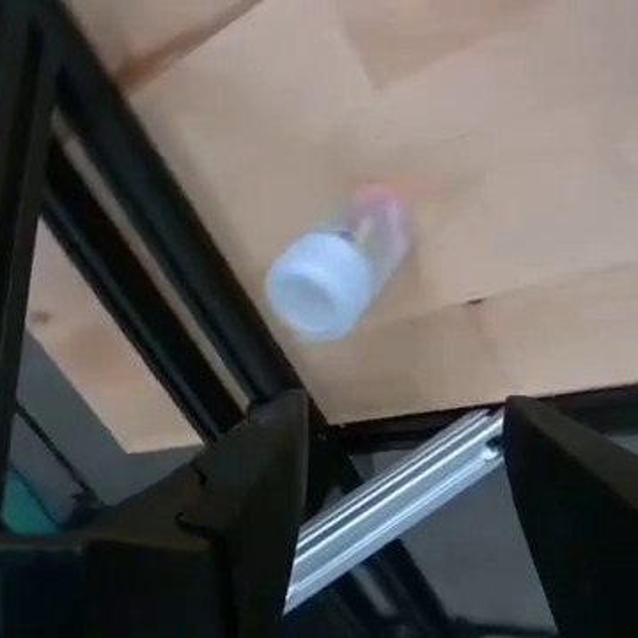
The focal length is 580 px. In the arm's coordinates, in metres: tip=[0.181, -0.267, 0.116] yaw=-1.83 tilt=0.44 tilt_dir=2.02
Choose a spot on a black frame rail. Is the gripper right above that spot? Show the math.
Black frame rail: at (126, 266)
Going straight down, the gripper lands at: (508, 178)
Error right in the picture ≈ -0.183 m
Error up in the picture ≈ -0.068 m
Picture right, in the arm's axes = (cos(yaw), sin(yaw)) = (cos(-1.83), sin(-1.83)) = (-0.256, -0.967)
Picture up, in the arm's axes = (-sin(yaw), cos(yaw)) = (0.967, -0.256)
Move = error right × picture right + error up × picture up = -0.183 × (-0.256, -0.967) + (-0.068) × (0.967, -0.256) = (-0.019, 0.194) m
Target = tip + move = (0.181, -0.267) + (-0.019, 0.194) = (0.162, -0.073) m
Distance to move = √((-0.019)² + 0.194²) = 0.195 m
Lined up (within 0.02 m)? 0.195 ≥ 0.02, so no
